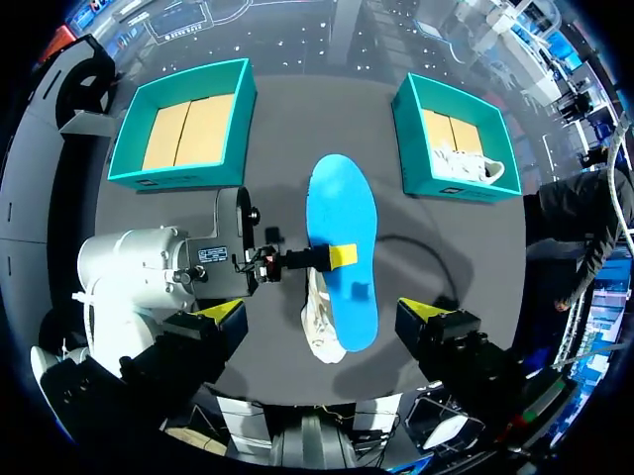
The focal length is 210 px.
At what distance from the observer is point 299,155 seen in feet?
1.63

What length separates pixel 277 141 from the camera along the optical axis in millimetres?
495

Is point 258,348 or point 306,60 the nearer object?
point 258,348

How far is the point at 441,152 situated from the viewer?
0.45 metres

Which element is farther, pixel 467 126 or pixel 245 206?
pixel 467 126

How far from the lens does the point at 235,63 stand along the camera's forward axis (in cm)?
36.5

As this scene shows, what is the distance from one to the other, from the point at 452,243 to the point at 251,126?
2.108ft

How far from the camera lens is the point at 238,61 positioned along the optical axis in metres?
0.36

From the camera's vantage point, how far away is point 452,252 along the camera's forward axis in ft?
1.68

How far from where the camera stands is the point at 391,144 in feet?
1.70

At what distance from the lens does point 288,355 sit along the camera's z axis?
45.6 cm

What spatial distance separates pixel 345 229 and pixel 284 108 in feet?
1.45

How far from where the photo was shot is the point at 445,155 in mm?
444

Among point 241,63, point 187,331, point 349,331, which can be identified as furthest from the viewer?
point 241,63

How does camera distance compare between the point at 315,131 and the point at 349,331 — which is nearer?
the point at 349,331

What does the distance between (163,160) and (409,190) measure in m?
0.68

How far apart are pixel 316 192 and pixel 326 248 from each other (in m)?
0.07

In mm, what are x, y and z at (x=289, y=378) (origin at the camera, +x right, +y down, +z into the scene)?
(-85, 399, 450)

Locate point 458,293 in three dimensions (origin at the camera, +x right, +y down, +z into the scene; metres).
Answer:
(0.404, 0.193, 0.505)

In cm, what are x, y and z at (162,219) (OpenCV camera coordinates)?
(-43.4, -2.5, 45.6)

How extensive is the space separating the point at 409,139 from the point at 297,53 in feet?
1.44

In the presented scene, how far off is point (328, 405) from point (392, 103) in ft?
2.99

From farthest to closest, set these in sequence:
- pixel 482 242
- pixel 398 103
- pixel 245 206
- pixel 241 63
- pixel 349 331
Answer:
pixel 482 242, pixel 398 103, pixel 241 63, pixel 349 331, pixel 245 206
